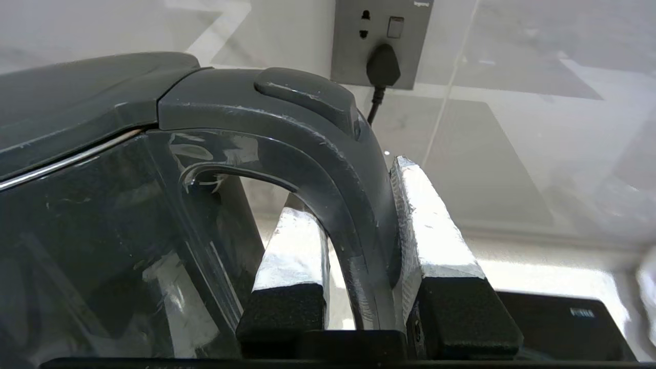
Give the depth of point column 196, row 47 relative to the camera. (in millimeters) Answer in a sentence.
Measured from the camera, point column 196, row 47 is 349 millimeters away.
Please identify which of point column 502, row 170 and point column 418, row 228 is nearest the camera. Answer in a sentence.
Of point column 502, row 170 and point column 418, row 228, the camera is closer to point column 418, row 228.
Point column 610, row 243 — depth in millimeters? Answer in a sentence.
Point column 610, row 243 lies at roughly 510 millimeters from the camera.
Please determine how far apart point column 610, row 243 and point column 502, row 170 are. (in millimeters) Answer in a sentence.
The actual distance between point column 610, row 243 and point column 502, row 170 is close to 248 millimeters.
